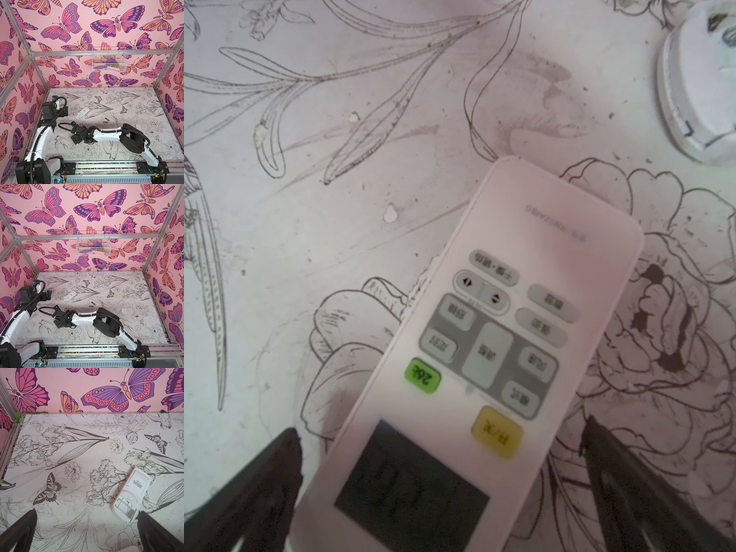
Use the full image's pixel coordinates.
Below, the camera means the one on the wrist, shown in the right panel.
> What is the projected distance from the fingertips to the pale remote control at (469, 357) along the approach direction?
10 millimeters
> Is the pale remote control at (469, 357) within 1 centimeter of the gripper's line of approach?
no
